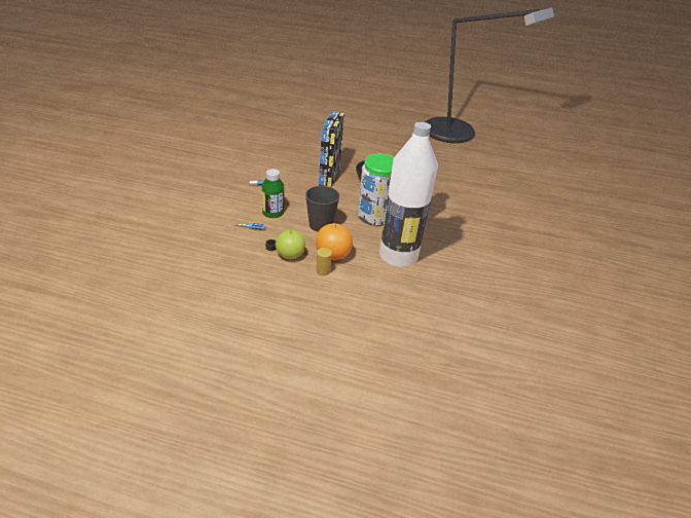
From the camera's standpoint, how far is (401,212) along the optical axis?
107.2cm

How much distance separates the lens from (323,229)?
1.126 metres

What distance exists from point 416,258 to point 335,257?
185mm

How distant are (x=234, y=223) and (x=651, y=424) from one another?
90.3 cm

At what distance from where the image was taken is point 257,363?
0.920 m

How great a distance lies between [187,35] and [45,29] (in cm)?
60.1

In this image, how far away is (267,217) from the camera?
1260 millimetres

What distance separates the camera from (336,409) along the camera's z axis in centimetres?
86.1

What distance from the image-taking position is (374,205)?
122.8cm

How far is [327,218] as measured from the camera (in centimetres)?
120.3

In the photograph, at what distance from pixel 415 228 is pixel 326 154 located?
1.185 ft

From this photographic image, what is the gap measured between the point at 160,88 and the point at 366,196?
1.005m

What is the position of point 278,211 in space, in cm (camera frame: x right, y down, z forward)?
(-16.1, -11.4, 125.2)

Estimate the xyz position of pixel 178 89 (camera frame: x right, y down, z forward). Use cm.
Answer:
(-58.2, -58.9, 180.7)

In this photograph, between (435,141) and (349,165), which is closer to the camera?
(349,165)

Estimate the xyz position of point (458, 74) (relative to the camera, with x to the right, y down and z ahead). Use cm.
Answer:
(44.8, -73.6, 211.7)

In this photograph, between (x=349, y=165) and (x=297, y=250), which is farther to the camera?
(x=349, y=165)

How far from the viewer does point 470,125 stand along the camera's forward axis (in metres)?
1.707

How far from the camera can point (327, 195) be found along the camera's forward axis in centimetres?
123.7

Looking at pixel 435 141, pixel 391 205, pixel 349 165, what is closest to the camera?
pixel 391 205

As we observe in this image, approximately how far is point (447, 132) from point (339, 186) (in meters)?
0.473

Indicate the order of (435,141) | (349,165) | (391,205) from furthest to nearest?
(435,141), (349,165), (391,205)
